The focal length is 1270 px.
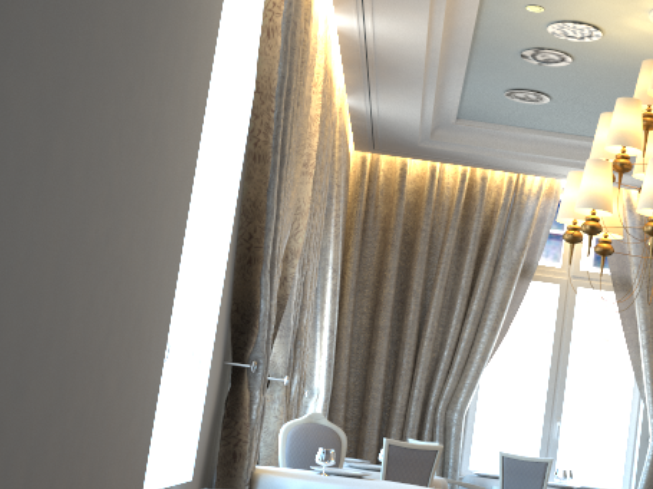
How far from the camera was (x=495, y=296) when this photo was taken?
13361 millimetres

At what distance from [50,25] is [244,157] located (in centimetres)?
384

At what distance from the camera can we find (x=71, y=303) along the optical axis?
4.08 metres

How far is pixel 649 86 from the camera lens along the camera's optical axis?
8.48 meters

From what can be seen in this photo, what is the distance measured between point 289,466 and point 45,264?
5.46 metres

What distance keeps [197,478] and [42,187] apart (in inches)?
153

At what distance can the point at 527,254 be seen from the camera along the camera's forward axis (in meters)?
13.7

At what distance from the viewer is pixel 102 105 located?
13.5ft

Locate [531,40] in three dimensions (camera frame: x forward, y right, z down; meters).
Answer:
(9.90, 1.61, -1.60)

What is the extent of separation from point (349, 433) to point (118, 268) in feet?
30.0

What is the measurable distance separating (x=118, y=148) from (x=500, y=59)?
21.6ft

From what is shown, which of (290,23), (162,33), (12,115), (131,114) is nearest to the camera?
(12,115)

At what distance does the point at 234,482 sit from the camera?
24.2ft

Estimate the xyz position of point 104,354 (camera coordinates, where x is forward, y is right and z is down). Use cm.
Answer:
(461, -78, 39)

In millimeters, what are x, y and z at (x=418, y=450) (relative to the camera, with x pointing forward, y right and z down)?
(9314, 675, 1518)

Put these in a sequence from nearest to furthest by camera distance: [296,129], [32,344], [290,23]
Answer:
[32,344], [290,23], [296,129]

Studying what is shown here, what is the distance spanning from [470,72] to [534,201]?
2.93m

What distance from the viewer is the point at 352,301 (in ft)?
44.2

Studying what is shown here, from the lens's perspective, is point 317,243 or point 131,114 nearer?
point 131,114

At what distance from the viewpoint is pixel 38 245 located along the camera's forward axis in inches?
144

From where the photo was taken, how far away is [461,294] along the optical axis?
44.1ft

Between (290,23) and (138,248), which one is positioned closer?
(138,248)

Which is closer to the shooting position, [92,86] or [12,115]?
[12,115]
